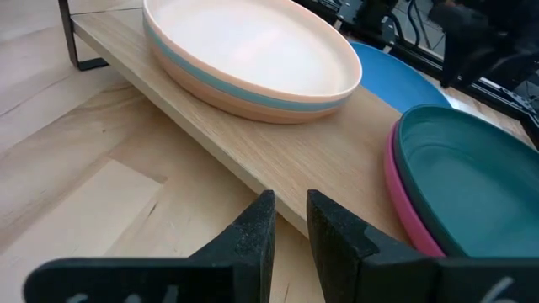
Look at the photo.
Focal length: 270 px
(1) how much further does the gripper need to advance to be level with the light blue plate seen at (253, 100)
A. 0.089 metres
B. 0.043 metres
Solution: A. 0.089 metres
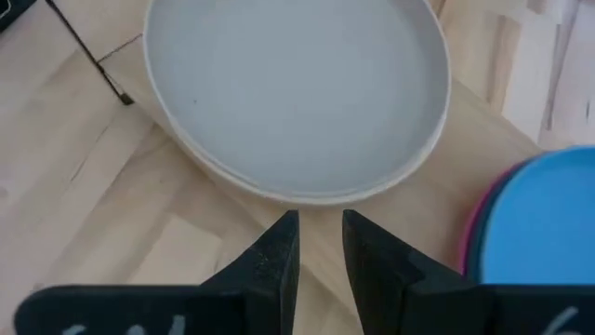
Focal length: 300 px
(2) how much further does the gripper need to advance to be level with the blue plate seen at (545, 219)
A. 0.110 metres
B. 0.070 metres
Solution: B. 0.070 metres
